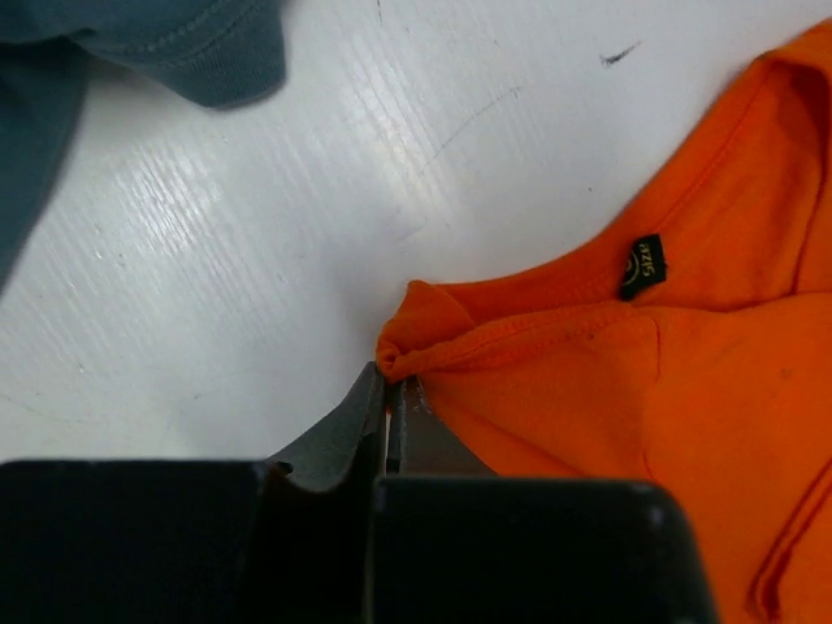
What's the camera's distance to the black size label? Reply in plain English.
17.0 centimeters or so.
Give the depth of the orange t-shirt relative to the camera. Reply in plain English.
18.3 centimeters.
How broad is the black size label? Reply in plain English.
Close to 1.3 centimeters.
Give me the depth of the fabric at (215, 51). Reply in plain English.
Approximately 12.7 centimeters.
